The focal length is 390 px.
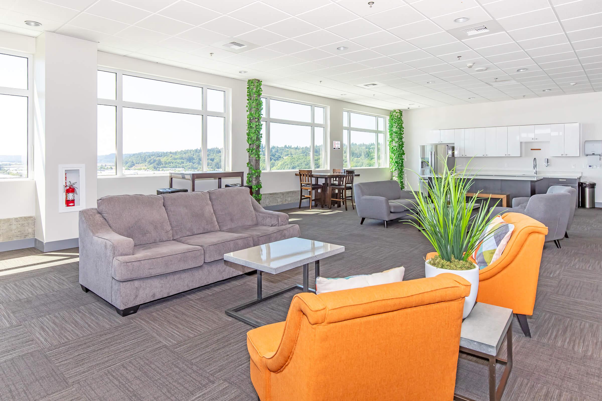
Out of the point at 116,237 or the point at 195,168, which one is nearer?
the point at 116,237

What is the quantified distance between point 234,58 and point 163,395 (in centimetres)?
592

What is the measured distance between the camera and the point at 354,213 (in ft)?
30.3

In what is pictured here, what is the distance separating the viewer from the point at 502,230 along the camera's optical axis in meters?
3.02

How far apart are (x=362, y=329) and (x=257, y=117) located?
26.3ft

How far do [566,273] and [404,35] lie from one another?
3.75 m

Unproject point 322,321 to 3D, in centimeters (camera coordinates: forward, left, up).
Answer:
(122, -7, -39)

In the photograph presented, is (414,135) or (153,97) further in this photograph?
(414,135)

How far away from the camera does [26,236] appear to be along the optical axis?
580 centimetres

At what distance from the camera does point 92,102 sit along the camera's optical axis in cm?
589

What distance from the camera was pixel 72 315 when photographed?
3254mm

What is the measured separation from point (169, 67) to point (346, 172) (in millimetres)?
5114

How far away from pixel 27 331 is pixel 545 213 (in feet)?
19.7

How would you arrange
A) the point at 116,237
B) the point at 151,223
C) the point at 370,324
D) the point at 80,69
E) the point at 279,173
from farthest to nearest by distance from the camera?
1. the point at 279,173
2. the point at 80,69
3. the point at 151,223
4. the point at 116,237
5. the point at 370,324

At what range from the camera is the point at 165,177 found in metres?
7.57

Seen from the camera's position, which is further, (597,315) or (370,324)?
(597,315)

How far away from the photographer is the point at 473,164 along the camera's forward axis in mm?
12023

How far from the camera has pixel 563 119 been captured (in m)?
10.6

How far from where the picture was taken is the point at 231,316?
3.20 meters

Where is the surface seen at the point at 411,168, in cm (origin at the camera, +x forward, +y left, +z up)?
(1423, -409, 119)

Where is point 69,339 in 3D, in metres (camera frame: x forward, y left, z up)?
(2.82, 1.69, -1.02)

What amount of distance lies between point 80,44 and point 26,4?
4.07 ft

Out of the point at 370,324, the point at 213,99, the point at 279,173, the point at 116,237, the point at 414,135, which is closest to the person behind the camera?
the point at 370,324
